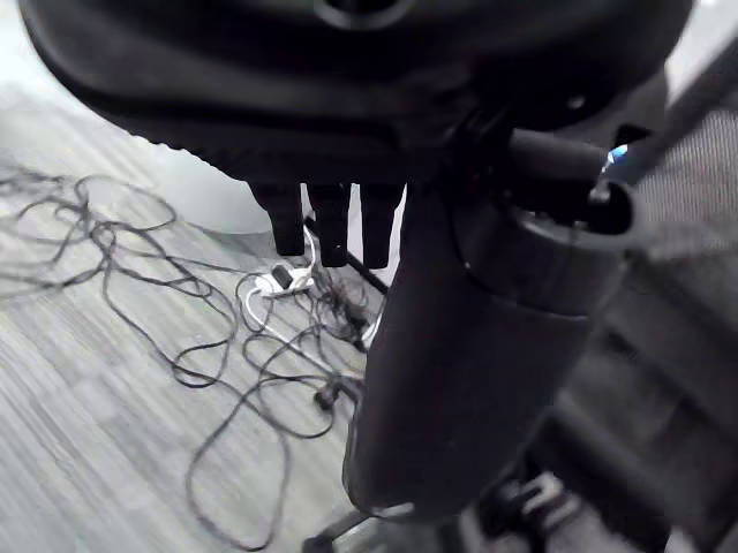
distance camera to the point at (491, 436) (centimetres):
7.3
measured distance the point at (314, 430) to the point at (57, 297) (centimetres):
62.2
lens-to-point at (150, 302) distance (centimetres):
85.5
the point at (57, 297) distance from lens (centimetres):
72.8
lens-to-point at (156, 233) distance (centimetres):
106.0
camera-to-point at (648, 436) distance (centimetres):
47.5
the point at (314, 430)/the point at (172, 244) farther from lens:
point at (172, 244)
